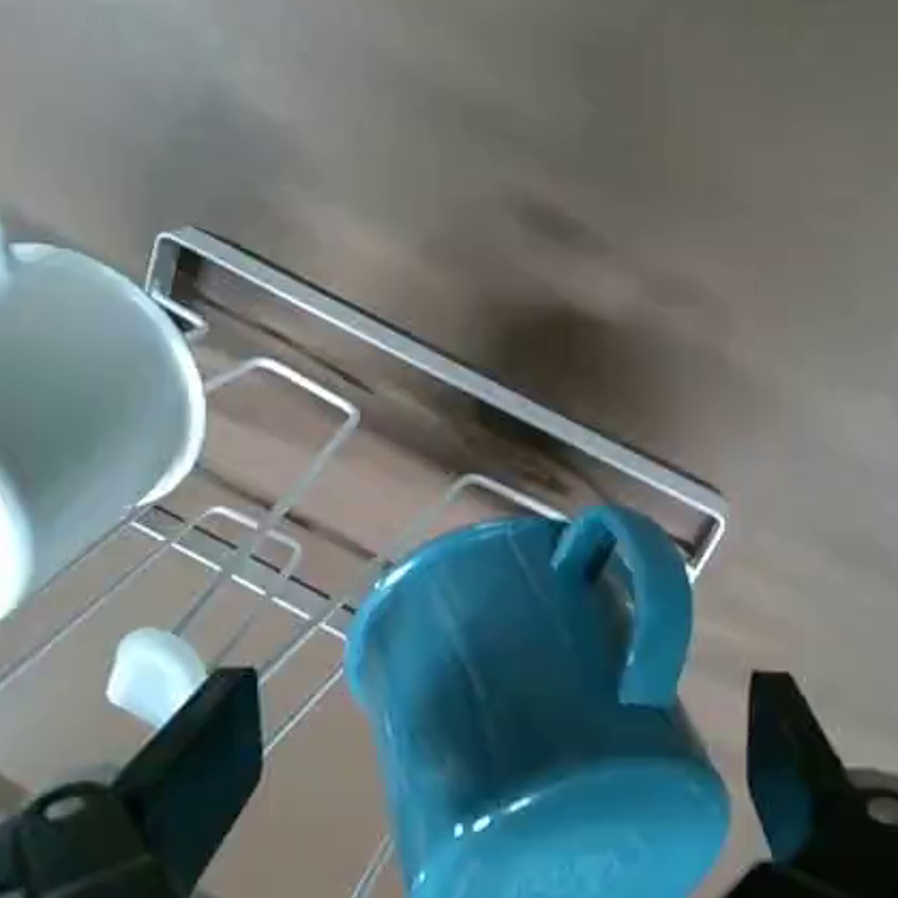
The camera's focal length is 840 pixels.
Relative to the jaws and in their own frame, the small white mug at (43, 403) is 0.098 m to the left, 0.050 m up and 0.022 m forward.
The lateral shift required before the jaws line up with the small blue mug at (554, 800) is 0.009 m to the right.
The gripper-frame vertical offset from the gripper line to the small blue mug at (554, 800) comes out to 0.015 m down.
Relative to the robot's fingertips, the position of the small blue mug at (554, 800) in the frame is lower.
